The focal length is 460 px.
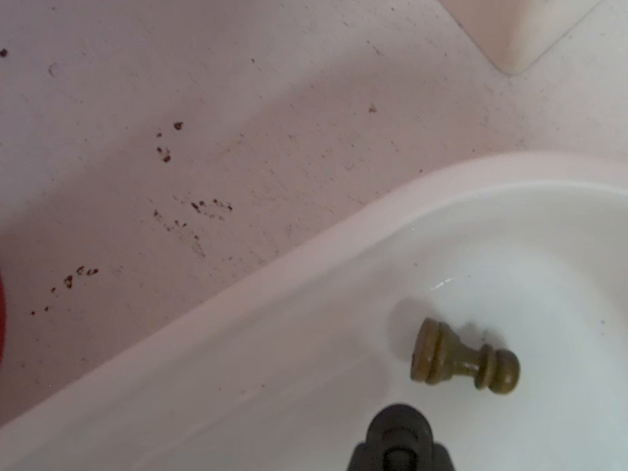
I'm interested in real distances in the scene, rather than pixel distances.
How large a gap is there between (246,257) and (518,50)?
3.74 inches

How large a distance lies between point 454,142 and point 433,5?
0.04 meters

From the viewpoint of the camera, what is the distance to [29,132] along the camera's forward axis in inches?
6.57

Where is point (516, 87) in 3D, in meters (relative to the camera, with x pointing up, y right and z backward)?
(0.041, 0.060, -0.124)

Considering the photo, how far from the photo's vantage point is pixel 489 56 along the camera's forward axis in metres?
0.12

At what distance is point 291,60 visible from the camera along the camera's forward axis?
0.475 feet

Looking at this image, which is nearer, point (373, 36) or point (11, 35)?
point (373, 36)

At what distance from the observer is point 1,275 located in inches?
6.51

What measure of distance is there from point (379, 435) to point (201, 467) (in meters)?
0.07

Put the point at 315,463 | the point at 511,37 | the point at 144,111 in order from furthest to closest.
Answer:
the point at 144,111
the point at 315,463
the point at 511,37

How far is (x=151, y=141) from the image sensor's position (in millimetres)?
155

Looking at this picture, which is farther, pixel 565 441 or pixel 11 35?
pixel 11 35

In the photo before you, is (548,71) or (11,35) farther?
(11,35)

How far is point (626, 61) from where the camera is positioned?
11.6 cm

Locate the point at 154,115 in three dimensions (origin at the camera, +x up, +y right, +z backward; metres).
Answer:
(0.036, -0.049, -0.156)

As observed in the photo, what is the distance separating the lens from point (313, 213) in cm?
13.9

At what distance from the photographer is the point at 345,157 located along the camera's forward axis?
13.8cm

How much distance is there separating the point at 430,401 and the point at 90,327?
4.14 inches

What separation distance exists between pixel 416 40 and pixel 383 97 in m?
0.02

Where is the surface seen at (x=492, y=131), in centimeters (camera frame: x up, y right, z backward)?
(2.9, 5.3, -12.6)

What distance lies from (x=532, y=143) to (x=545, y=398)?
0.07 meters

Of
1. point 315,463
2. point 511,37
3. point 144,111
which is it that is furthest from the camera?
point 144,111

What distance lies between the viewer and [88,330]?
6.15 inches
